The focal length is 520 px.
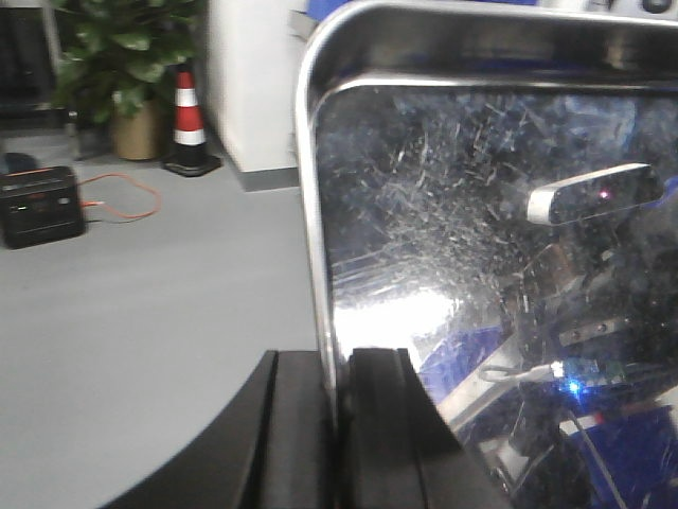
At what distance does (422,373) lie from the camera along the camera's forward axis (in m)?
0.179

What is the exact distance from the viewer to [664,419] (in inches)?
8.51

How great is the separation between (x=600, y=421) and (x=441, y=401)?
0.070 meters

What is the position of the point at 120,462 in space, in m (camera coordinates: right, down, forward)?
(-0.497, 0.559, 1.273)

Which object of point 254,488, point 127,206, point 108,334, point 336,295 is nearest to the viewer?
point 254,488

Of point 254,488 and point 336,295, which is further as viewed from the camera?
point 336,295

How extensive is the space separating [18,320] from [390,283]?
1.794m

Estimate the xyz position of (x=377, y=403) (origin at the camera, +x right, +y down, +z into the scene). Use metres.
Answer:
(0.009, 0.031, 0.095)

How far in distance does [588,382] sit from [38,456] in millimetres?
1402

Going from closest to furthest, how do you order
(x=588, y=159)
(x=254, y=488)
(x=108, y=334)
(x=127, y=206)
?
(x=254, y=488), (x=588, y=159), (x=108, y=334), (x=127, y=206)

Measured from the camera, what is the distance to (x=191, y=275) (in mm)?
1924

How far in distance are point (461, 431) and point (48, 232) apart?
223.5 cm

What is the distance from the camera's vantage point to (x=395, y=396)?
0.097 meters

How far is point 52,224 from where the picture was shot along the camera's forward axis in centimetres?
212.6

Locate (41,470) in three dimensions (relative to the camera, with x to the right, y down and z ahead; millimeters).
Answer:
(-666, 560, 1233)

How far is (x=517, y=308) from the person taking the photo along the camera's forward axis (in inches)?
7.81

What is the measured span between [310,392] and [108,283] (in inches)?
74.74

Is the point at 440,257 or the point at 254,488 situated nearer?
the point at 254,488

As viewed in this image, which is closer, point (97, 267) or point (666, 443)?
point (666, 443)

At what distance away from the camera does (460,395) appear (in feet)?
0.585

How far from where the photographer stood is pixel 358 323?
16.7 centimetres

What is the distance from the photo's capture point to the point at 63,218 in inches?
84.56

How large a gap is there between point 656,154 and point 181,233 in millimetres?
2031
